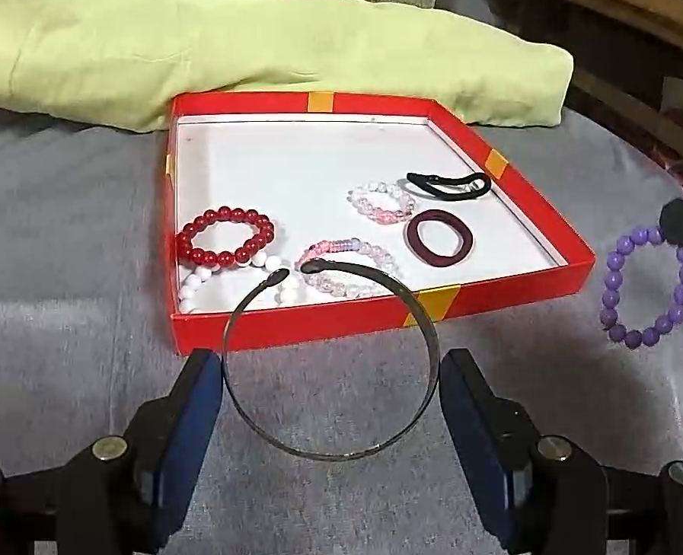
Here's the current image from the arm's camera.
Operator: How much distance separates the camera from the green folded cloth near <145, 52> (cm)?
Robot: 34.3
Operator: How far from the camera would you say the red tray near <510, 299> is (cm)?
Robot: 27.6
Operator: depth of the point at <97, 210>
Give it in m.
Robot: 0.297
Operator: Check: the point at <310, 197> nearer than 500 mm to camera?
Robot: yes
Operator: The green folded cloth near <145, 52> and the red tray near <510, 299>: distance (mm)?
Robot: 349
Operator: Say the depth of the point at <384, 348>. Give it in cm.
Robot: 24.7
